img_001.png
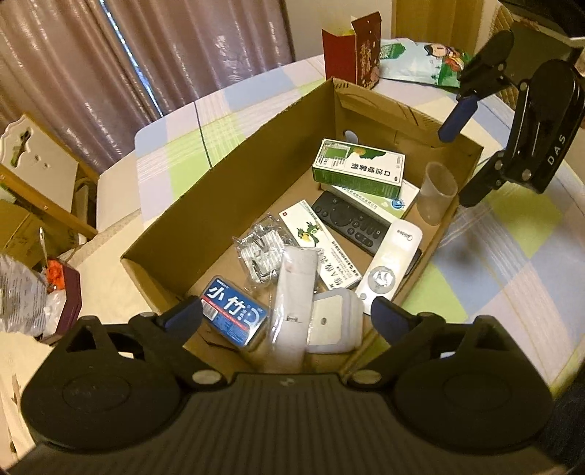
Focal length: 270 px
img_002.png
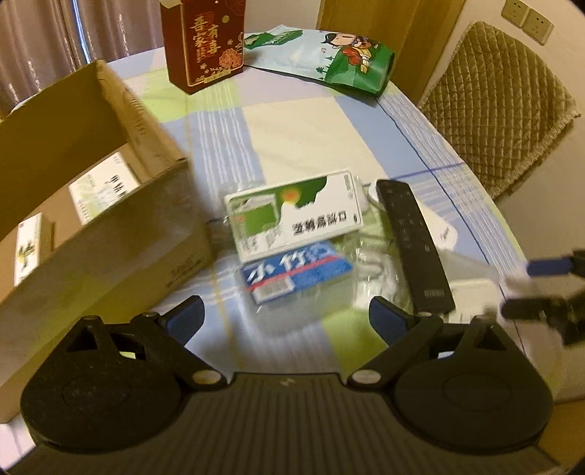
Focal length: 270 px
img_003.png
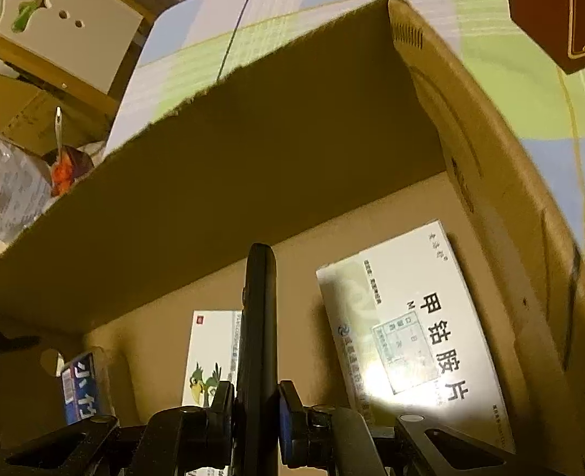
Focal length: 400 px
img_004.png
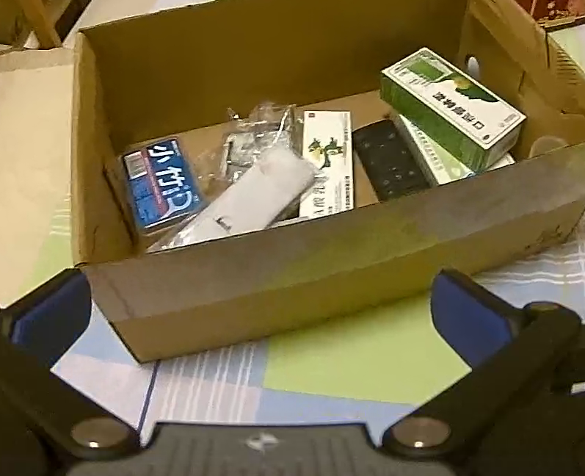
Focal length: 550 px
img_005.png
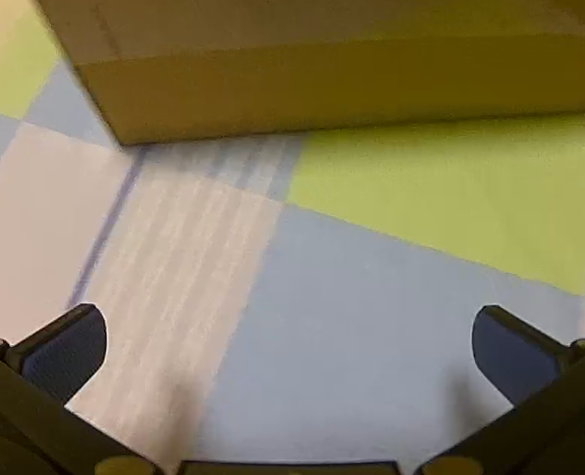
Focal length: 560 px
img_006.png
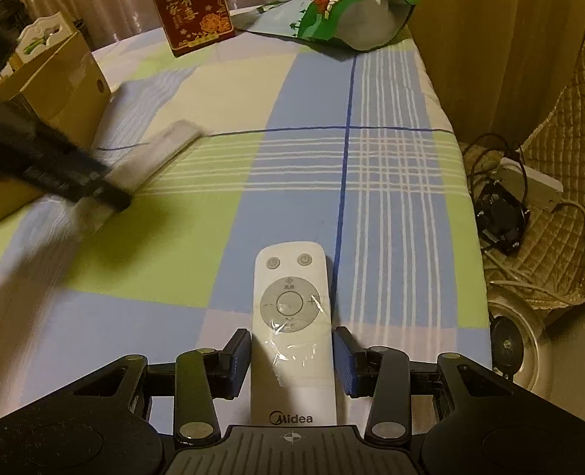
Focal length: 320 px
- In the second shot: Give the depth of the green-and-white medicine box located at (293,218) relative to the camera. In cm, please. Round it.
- 22 cm.
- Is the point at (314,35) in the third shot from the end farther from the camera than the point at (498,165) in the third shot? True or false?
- True.
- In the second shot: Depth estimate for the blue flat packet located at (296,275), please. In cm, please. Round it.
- 19 cm.
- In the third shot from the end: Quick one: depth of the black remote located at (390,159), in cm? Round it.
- 44 cm.
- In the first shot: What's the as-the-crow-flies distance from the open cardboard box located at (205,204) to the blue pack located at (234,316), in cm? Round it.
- 13 cm.
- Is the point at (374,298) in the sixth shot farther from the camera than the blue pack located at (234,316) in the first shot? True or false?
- False.
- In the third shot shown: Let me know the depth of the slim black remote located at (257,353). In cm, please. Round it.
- 12 cm.
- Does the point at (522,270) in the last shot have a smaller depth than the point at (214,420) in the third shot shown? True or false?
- False.
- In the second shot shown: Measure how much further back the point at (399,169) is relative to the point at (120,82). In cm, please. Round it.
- 16 cm.
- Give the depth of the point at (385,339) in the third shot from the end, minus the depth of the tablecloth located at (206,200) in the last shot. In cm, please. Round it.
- 11 cm.
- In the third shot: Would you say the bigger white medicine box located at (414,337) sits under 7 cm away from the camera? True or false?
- False.
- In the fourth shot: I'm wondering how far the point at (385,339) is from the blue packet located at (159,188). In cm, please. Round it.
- 20 cm.
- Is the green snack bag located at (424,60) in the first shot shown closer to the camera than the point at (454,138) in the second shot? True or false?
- True.
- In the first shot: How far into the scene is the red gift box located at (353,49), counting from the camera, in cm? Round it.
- 37 cm.
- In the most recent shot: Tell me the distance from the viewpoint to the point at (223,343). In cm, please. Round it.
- 18 cm.
